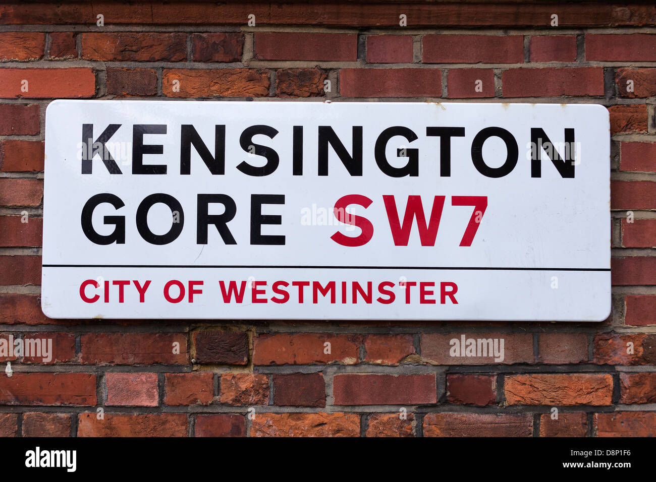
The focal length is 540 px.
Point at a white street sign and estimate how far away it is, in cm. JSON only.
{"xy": [325, 211], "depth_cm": 106.1}
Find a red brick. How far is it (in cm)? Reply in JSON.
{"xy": [445, 346], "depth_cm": 108.8}
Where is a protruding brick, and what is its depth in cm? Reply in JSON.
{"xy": [559, 388], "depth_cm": 108.4}
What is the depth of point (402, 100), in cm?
109.5
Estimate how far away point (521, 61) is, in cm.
109.3
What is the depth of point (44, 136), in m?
1.091
